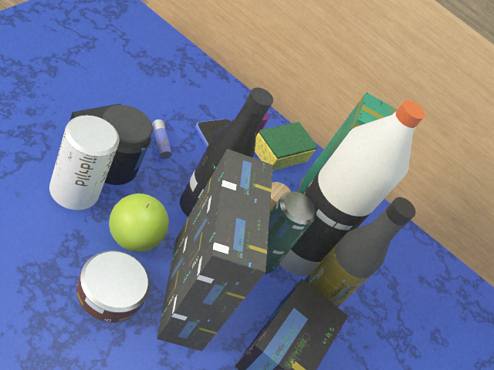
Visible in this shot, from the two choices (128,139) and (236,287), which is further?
(128,139)

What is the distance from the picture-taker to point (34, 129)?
0.904m

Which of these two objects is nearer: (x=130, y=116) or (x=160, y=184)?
(x=130, y=116)

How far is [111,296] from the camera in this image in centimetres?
75.1

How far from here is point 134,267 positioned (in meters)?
0.788

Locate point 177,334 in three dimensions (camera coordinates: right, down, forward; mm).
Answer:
(-84, 181, 767)

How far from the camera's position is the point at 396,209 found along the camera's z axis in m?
0.744

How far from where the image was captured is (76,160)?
77.1cm

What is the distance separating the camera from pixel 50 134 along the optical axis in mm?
910

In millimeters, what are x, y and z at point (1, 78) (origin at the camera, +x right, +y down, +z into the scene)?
(-361, -158, 939)

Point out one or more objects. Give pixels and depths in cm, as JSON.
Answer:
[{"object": "can", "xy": [113, 286], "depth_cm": 76.0}, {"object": "bottle", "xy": [354, 183], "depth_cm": 78.4}]

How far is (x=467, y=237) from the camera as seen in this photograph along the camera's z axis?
4.285 feet

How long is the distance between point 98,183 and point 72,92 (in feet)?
0.746

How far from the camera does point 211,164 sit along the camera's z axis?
83.8 centimetres

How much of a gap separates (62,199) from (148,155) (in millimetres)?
172

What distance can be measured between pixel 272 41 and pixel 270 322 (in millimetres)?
718

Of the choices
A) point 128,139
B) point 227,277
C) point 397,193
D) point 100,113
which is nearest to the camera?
point 227,277

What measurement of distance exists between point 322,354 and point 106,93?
52.3 centimetres
